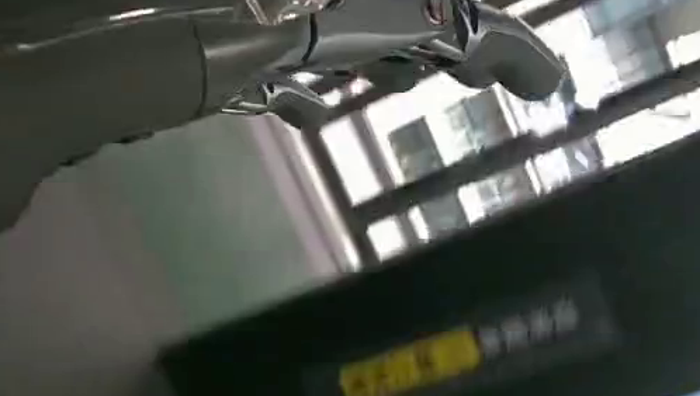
**Depth reading at the spot at [584, 326] (cm)? Just the number.**
36.0

**What's the range from the camera to the spot at [332, 370] (cm)? Just the number.**
40.9

**What is the distance between the camera and the spot at [689, 371] (cm)? Just the number.**
36.1

